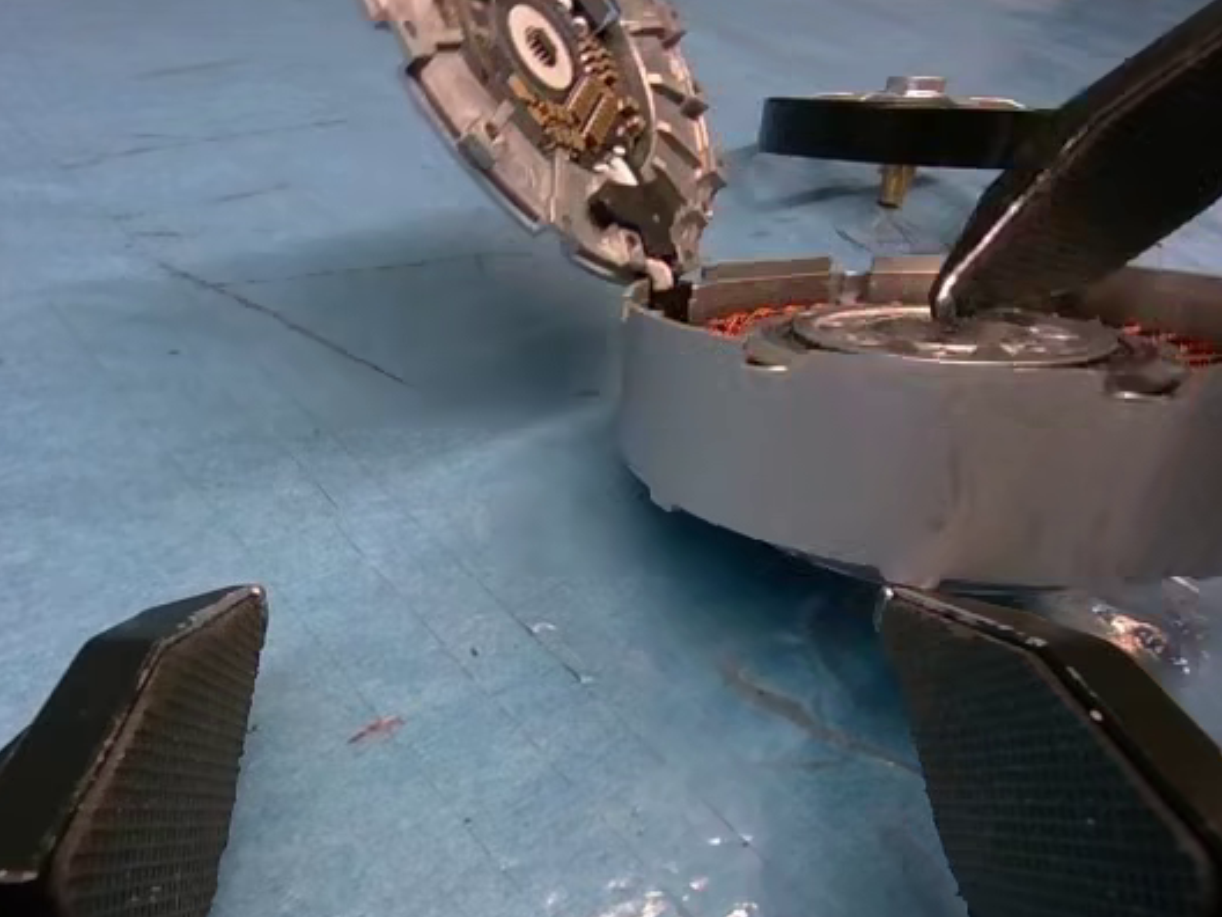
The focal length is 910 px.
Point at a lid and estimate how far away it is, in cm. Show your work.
Location: (1135, 156)
Edges: (1057, 112), (1150, 247)
Size in the image = √((1150 − 1057)² + (247 − 112)²) = 164 px
True size ≈ 2.1 cm
Depth = focal length × true size / size in the image = 910 × 2.1 / 164 = 11.7 cm
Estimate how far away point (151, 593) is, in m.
0.121
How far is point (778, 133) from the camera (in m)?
0.256
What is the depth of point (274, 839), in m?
0.098
